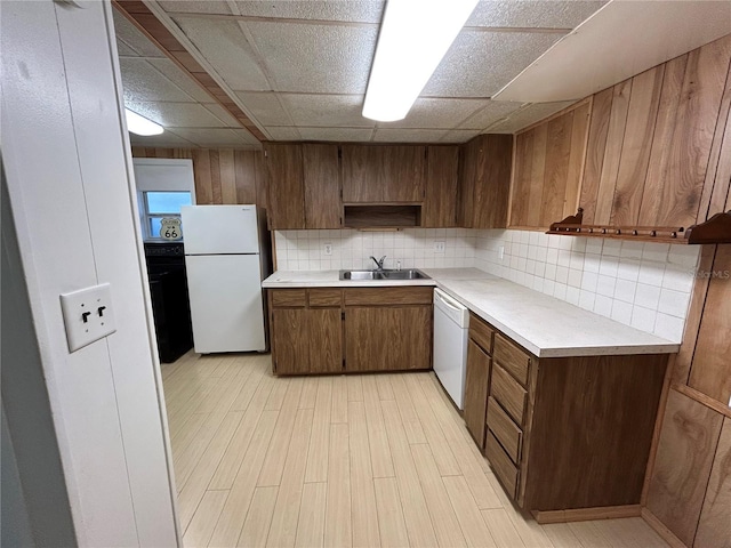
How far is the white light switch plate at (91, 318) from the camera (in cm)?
68.4
